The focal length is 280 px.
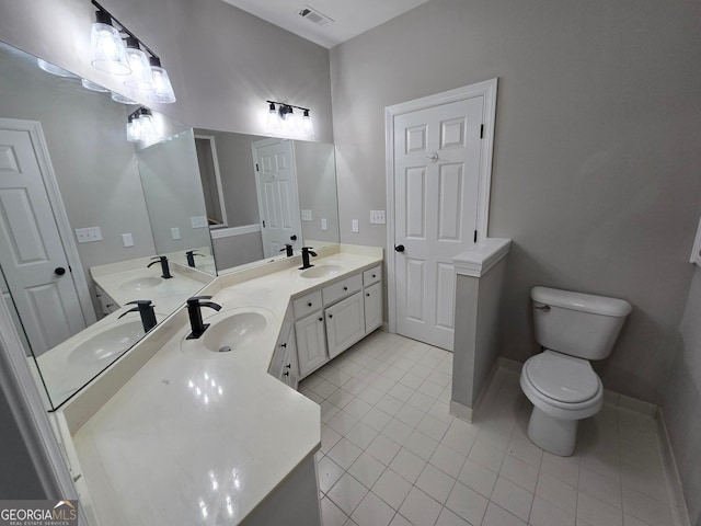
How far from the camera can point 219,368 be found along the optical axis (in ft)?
3.54

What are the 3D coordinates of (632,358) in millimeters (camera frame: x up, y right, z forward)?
(-585, 1721, 1727)

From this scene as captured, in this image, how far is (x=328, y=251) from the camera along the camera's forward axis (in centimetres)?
280

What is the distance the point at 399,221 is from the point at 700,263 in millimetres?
1719

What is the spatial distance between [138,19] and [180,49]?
0.24 m

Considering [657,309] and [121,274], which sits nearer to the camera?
[121,274]

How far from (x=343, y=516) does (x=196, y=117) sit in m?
2.32

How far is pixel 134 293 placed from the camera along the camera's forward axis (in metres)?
1.16

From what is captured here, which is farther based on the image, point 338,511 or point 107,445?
point 338,511

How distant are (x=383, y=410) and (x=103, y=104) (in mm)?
2113

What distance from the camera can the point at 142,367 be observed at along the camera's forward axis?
112 centimetres

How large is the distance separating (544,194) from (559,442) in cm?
143

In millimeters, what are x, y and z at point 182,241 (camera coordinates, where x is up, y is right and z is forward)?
(118, -932, 1568)

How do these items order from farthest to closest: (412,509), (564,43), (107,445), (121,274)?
1. (564,43)
2. (412,509)
3. (121,274)
4. (107,445)

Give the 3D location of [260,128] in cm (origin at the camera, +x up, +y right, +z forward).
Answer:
(102, -68, 214)

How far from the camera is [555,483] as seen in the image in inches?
54.5

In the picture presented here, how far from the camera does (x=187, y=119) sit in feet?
5.67

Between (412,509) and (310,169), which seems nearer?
(412,509)

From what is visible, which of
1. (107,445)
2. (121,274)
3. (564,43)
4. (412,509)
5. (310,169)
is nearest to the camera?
(107,445)

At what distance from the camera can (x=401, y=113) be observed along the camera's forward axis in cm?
224

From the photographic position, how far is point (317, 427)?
80 cm

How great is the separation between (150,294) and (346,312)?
1405 mm

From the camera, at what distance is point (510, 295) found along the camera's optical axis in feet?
6.77
